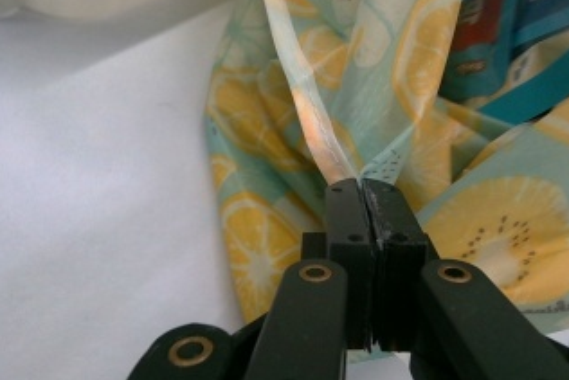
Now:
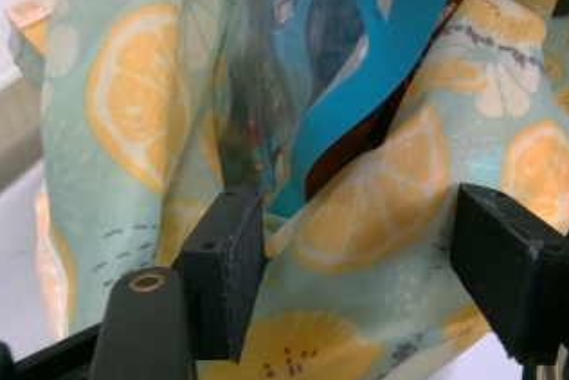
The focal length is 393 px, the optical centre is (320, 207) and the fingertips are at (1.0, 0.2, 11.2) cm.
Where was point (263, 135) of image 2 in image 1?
[508, 30]
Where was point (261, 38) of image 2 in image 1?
out of view
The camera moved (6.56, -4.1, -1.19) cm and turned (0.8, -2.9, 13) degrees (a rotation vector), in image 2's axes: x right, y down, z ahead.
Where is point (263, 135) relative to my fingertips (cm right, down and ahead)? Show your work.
Same point in image 1: (508, 30)
Lens distortion: small
Without the rotation = (508, 30) rotated by (-0.8, 2.9, -13) degrees = (486, -8)
Disparity in x = 486 − 263 = 223 px
Pixels from centre = 486 − 320 = 166 px
Depth = (focal length × move right − pixels from centre × move ahead) / disparity = (393 × 6.56 − 166 × (-1.19)) / 223 = (2578.08 − (-197.54)) / 223 = 2775.62 / 223 = 12.4 cm
Right of the camera = (x − centre x) × depth / focal length = (263 − 320) × 12.4 / 393 = -1.8 cm
Down from the camera = (y − centre y) × depth / focal length = (135 − 207) × 12.4 / 393 = -2.3 cm
From the fingertips = (right, down, depth) − fingertips = (-1.8, -2.3, 12.4) − (1.0, 0.2, 11.2) = (-2.8, -2.5, 1.2) cm
Between the fingers? no
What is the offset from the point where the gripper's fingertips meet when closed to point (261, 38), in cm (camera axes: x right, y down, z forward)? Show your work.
Same point in image 1: out of view, so can't triangulate
Depth ≈ 11.5 cm
Right of the camera = (x − centre x) × depth / focal length = (261 − 320) × 11.5 / 393 = -1.7 cm
Down from the camera = (y − centre y) × depth / focal length = (38 − 207) × 11.5 / 393 = -4.9 cm
From the fingertips = (right, down, depth) − fingertips = (-1.7, -4.9, 11.5) − (1.0, 0.2, 11.2) = (-2.7, -5.1, 0.3) cm
Between the fingers? no
